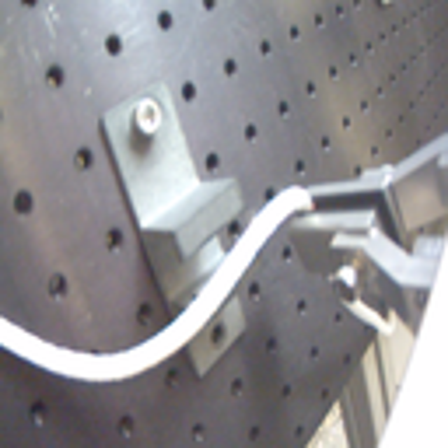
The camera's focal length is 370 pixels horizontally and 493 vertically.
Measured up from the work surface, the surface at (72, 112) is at 0 cm.
